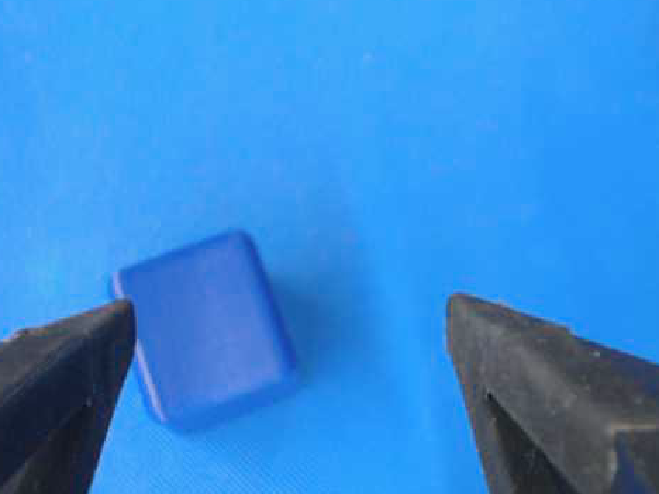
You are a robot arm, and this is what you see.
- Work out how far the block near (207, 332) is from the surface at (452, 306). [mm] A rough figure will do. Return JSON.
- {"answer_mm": 93}
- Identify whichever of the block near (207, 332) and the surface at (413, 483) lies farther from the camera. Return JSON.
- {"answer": "surface at (413, 483)"}
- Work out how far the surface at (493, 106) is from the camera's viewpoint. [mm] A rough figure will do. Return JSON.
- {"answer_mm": 304}
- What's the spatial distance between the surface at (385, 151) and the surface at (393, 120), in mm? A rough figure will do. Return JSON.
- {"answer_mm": 11}
